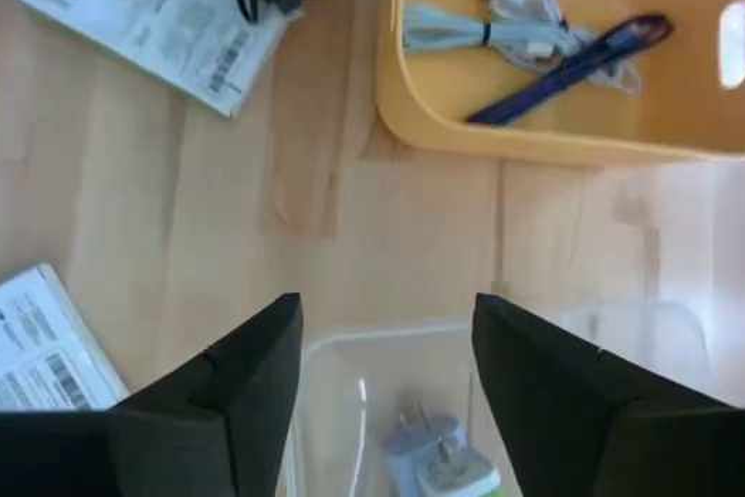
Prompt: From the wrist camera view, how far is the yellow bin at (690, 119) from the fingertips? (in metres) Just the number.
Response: 0.262

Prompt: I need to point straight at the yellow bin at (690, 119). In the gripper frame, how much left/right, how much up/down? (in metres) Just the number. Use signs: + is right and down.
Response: 0.187, -0.028

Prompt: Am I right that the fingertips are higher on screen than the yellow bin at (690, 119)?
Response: no

